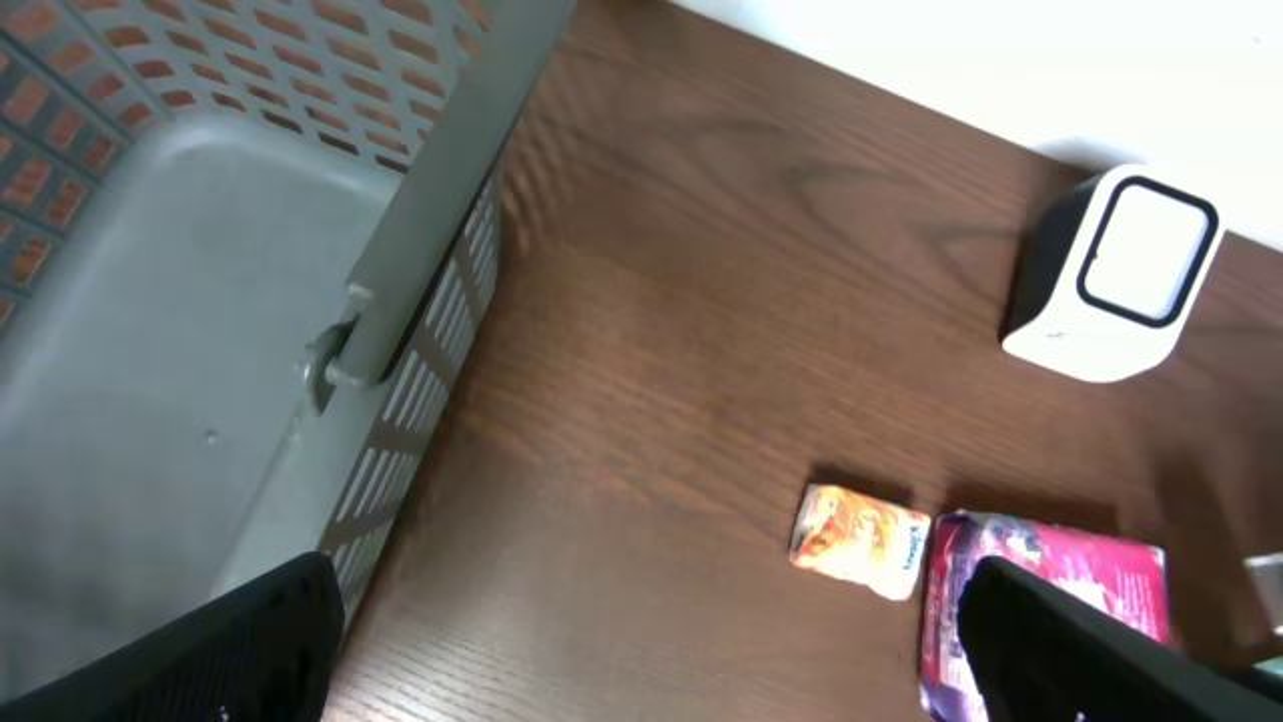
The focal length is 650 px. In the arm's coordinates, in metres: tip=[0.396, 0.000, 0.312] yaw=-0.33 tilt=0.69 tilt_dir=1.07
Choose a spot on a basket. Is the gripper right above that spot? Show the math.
Basket: pixel (251, 141)
Spot straight below the gripper: (567, 529)
Offset right in the picture ≈ -0.204 m
Offset up in the picture ≈ 0.230 m
Picture right, in the arm's axes = (cos(yaw), sin(yaw)) = (cos(-0.33), sin(-0.33)) = (0.946, -0.324)
Picture up, in the arm's axes = (-sin(yaw), cos(yaw)) = (0.324, 0.946)
Move = offset right · picture right + offset up · picture up = -0.204 · (0.946, -0.324) + 0.230 · (0.324, 0.946) = (-0.118, 0.284) m
Target = tip + move = (0.396, 0.000) + (-0.118, 0.284) = (0.278, 0.284) m
Distance to move = √((-0.118)² + 0.284²) = 0.308 m
Lined up (within 0.02 m)? 0.308 ≥ 0.02, so no
